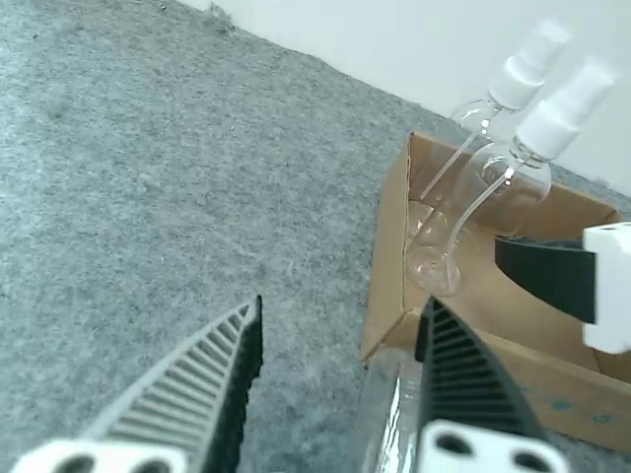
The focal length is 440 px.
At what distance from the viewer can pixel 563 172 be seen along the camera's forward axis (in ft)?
1.524

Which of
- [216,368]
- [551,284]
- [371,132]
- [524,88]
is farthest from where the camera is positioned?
[371,132]

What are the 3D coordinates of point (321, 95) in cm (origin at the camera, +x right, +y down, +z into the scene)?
(0.7, -13.7, 42.4)

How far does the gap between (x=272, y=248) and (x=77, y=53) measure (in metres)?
0.243

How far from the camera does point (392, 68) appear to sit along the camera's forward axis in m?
0.458

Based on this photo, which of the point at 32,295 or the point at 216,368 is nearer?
the point at 216,368

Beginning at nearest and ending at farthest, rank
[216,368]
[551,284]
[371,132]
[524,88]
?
[216,368]
[551,284]
[524,88]
[371,132]

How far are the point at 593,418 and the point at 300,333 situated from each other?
14.7 cm

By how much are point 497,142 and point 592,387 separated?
0.409 ft

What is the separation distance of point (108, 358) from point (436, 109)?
15.70 inches

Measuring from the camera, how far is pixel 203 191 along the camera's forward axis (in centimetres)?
28.7

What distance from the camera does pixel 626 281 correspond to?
0.132m

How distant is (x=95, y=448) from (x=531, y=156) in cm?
21.5

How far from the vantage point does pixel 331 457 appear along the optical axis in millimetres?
197

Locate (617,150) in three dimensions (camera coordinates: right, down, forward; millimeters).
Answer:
(306, -90, 450)

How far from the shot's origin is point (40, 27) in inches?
14.57

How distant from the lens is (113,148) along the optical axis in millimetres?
292

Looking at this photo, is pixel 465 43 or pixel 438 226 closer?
pixel 438 226

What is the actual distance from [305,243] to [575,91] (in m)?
0.162

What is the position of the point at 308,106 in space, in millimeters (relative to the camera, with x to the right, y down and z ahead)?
(-5, -119, 400)

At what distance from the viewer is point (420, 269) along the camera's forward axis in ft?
0.944

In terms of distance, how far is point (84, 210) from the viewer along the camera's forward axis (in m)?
0.249

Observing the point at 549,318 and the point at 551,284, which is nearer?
the point at 551,284
